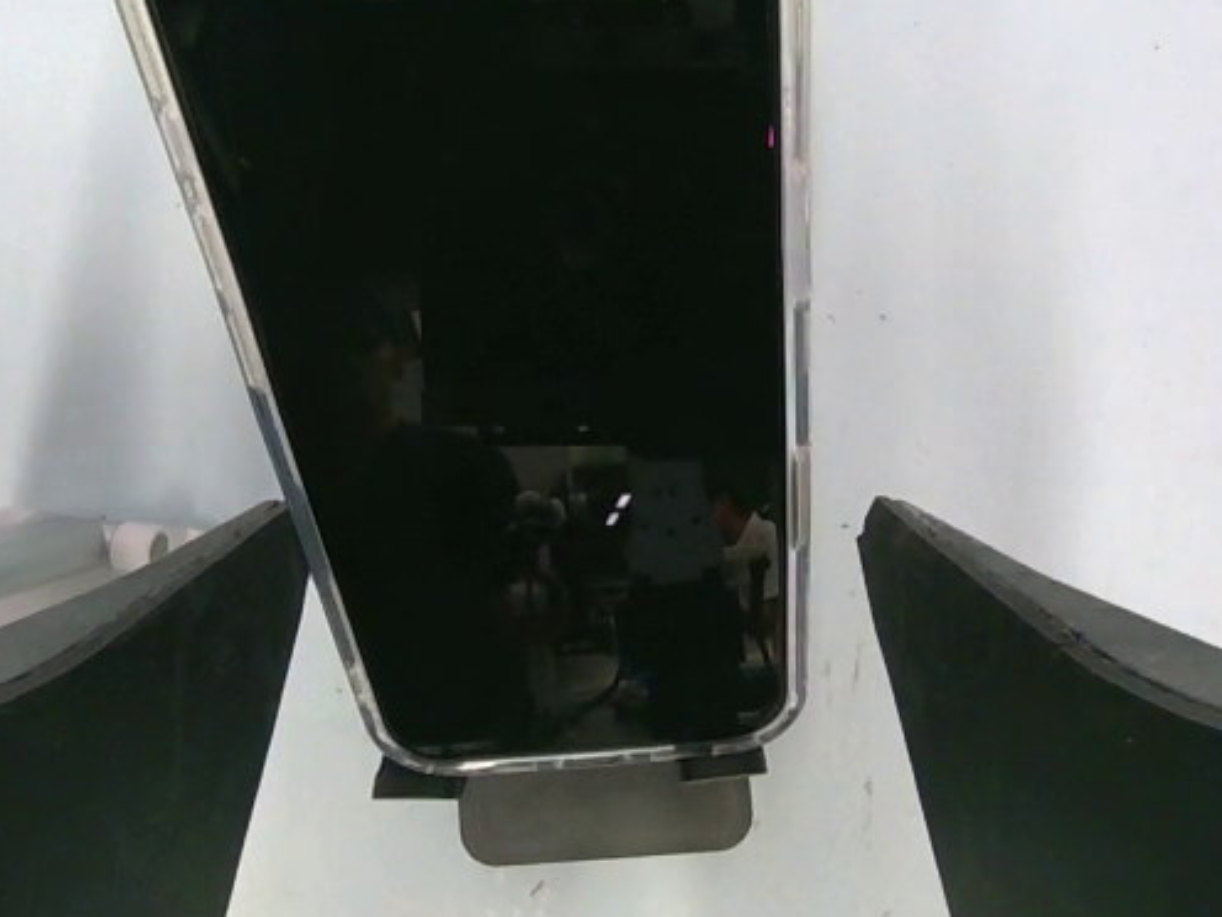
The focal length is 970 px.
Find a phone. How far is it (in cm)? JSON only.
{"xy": [471, 62], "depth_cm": 10.6}
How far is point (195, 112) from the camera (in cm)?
10.9
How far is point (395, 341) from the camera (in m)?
0.125
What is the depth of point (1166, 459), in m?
0.243
